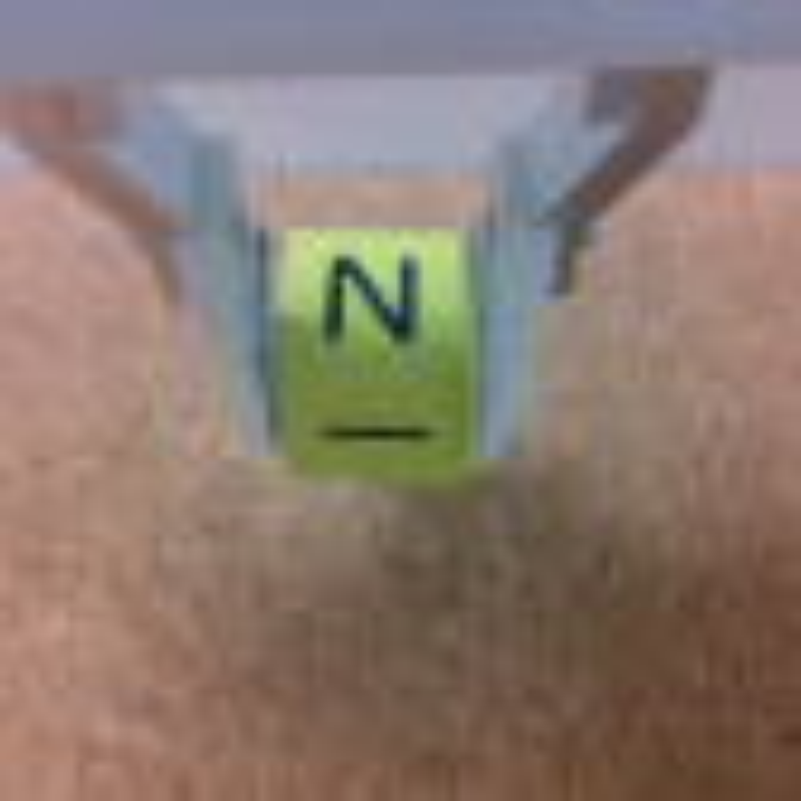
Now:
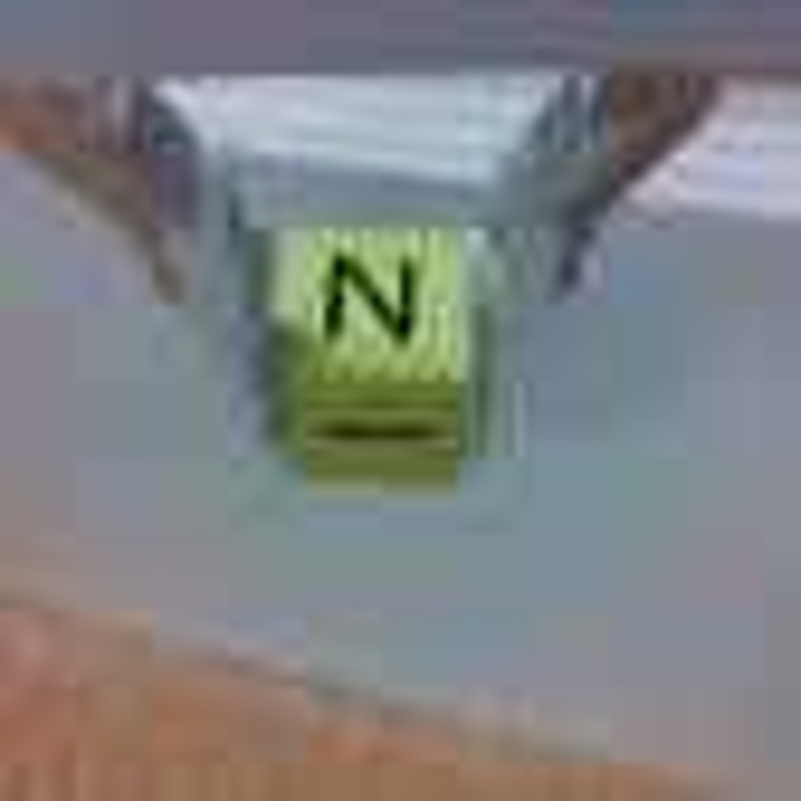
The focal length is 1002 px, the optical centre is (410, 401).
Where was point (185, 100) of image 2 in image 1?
out of view
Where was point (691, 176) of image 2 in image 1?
out of view
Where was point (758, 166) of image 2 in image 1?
out of view
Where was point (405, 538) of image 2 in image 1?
out of view
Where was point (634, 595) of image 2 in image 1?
out of view
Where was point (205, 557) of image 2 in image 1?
out of view
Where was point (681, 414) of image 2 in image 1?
out of view
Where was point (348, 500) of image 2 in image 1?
out of view
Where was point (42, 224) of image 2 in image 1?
out of view
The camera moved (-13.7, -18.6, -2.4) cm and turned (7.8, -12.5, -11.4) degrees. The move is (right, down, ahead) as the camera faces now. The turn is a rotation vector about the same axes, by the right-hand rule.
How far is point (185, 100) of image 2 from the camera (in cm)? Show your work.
In image 1: out of view, so can't triangulate
Depth ≈ 30.2 cm
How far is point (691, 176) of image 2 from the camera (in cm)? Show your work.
In image 1: out of view, so can't triangulate
Depth ≈ 25.7 cm
